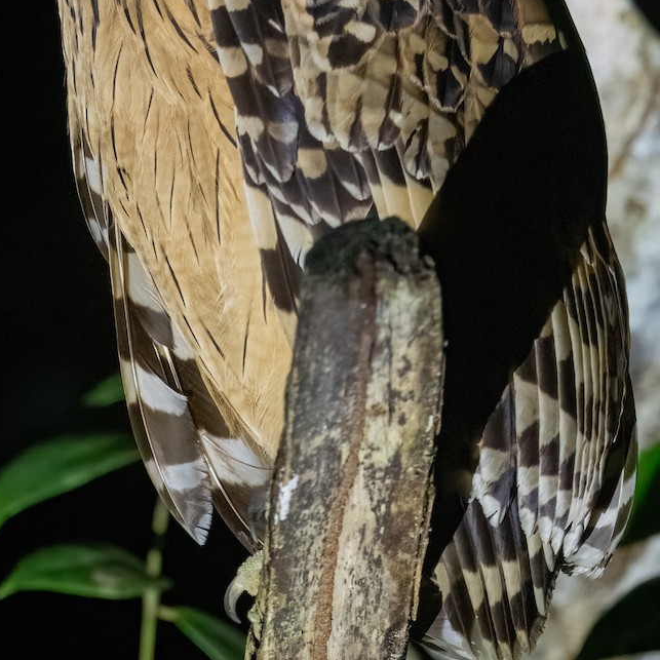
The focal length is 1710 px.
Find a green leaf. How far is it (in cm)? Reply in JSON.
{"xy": [81, 572], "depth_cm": 73.3}
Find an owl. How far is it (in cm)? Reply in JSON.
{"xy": [320, 95], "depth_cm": 61.6}
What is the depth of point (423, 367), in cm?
48.4
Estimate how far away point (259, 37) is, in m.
0.61
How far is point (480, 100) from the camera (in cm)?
63.6
